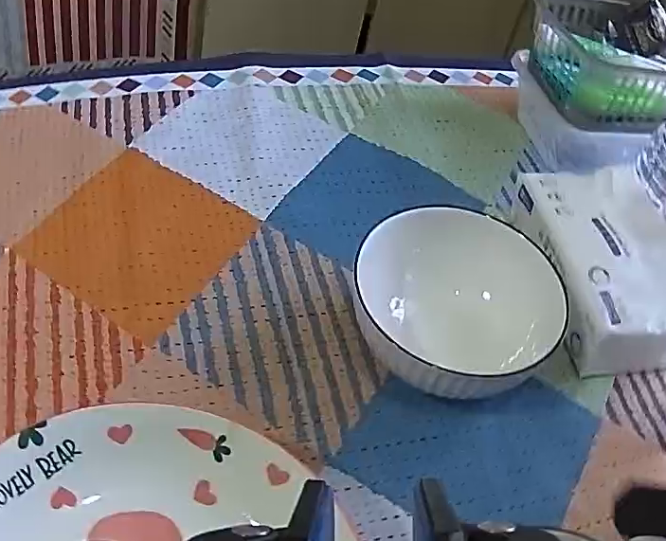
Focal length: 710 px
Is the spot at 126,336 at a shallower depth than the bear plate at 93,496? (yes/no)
no
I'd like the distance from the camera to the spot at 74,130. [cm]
Roughly 50.1 centimetres from the viewpoint.
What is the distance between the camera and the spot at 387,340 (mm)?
340 millimetres from the camera.
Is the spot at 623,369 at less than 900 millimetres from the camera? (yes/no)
yes
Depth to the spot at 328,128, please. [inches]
It's roughly 21.2 inches from the lens.
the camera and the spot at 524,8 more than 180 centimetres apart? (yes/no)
no
